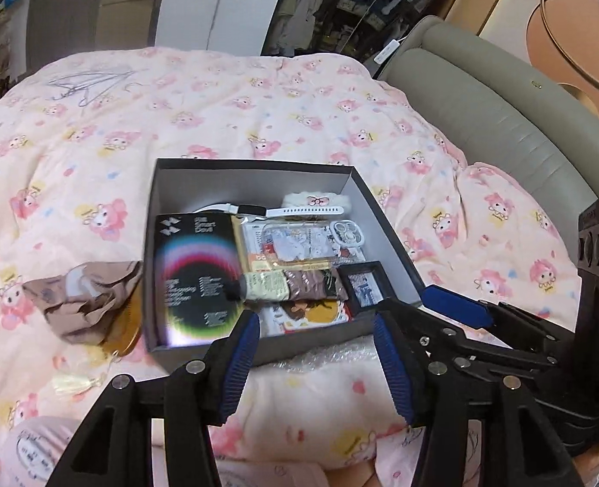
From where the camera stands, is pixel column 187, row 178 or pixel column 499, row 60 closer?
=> Pixel column 187, row 178
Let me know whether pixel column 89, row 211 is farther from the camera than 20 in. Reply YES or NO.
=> NO
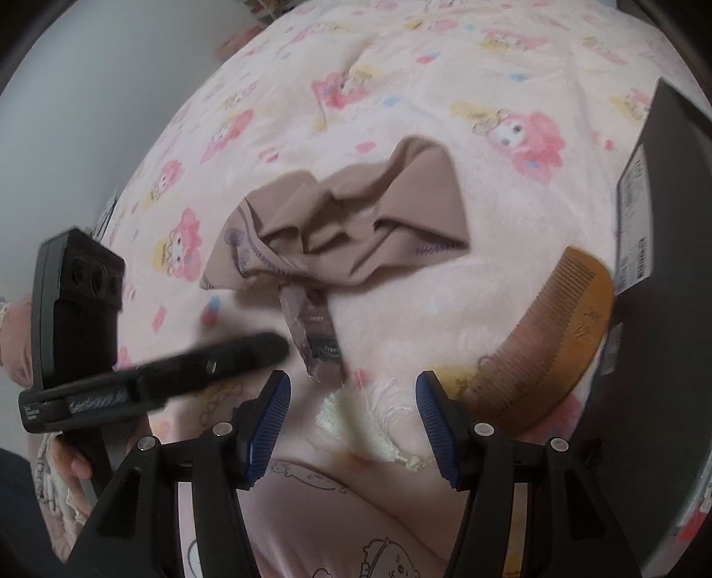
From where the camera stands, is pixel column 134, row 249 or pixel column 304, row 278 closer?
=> Pixel column 304, row 278
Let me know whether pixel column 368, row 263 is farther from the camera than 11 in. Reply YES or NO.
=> NO
